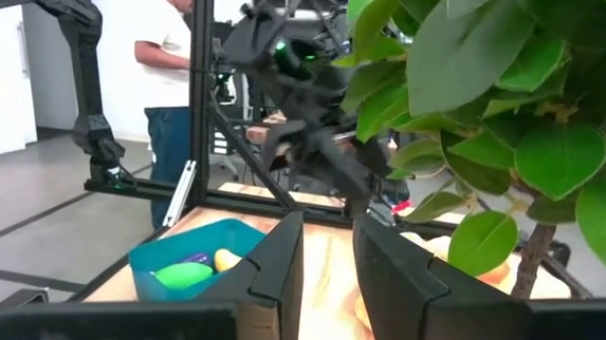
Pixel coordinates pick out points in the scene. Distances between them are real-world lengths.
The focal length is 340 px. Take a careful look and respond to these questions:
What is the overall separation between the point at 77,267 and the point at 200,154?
69.72 inches

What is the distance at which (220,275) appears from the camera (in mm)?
427

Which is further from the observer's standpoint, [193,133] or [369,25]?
[193,133]

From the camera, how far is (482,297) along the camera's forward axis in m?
0.060

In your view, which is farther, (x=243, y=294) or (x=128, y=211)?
(x=128, y=211)

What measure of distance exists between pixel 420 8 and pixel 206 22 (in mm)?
662

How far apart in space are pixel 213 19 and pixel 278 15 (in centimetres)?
40.8

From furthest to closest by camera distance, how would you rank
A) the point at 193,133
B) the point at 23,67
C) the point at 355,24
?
the point at 23,67 → the point at 193,133 → the point at 355,24

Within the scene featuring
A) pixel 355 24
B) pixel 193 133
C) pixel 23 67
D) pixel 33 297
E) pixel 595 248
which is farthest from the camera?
pixel 23 67

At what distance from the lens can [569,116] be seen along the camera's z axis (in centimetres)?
10.4

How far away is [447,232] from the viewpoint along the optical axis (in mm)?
738

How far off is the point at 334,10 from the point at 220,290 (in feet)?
1.333

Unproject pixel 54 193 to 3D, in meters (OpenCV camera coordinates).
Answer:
(-2.154, 0.207, 2.964)

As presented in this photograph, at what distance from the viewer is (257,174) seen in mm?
765

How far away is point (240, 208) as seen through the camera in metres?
0.777

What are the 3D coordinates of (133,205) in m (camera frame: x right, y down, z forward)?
(-1.419, 0.297, 2.884)

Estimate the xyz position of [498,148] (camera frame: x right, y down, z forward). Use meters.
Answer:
(0.060, -0.007, 0.105)

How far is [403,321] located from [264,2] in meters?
0.333

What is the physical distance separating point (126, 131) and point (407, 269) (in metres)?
4.302

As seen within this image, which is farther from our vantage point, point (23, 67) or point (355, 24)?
point (23, 67)

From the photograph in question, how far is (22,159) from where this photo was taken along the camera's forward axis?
3688mm

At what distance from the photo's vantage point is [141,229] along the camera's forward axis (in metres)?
2.499

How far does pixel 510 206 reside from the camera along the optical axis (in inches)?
5.17
